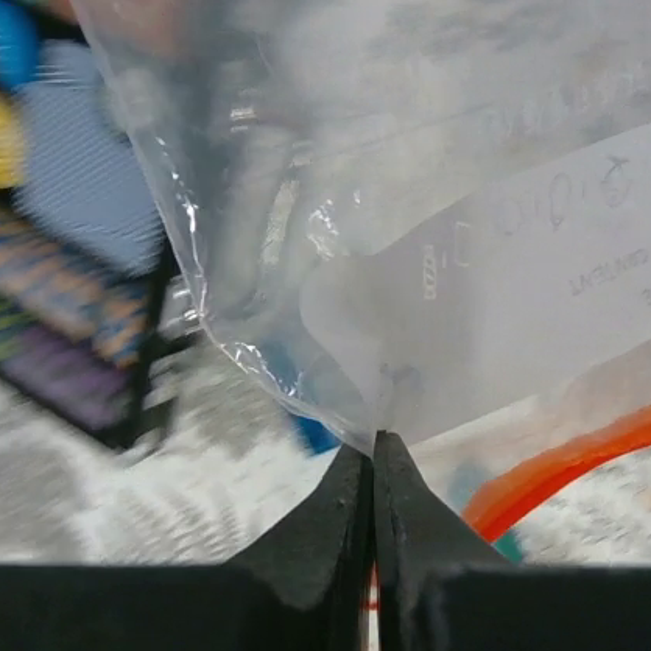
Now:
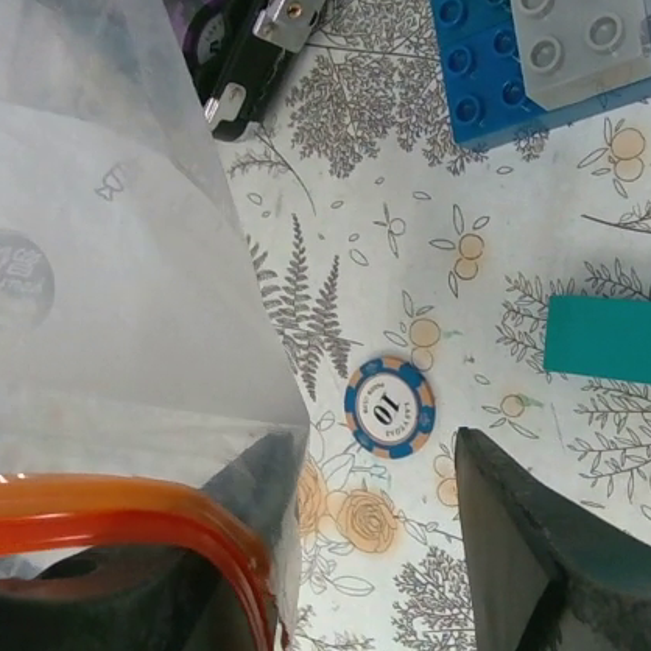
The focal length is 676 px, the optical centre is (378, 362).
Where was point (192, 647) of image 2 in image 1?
on the gripper
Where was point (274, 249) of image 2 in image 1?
[205, 509]
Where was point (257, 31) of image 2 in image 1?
[152, 404]
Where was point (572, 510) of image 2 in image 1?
on the gripper
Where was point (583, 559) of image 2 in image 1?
on the gripper
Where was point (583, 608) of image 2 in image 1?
on the gripper
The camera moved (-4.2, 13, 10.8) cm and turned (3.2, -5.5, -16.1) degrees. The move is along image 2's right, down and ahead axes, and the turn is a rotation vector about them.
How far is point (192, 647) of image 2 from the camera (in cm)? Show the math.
In image 1: it moves with the camera, so can't triangulate
Depth ≈ 6.9 cm
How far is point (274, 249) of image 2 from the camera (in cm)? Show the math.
In image 1: (205, 509)
Lens distortion: small
Corrected for the turn = (205, 509) rotated by (-3.2, 5.5, 16.1) degrees = (232, 500)
Parallax in y = 500 - 249 = 251 px
Pixels from centre = 500 - 362 = 138 px
Depth = (focal length * move down - pixels from centre * move ahead) / parallax = (676 * 13 - 138 * 10.8) / 251 = (8788 - 1490.4) / 251 = 7297.6 / 251 = 29.1 cm
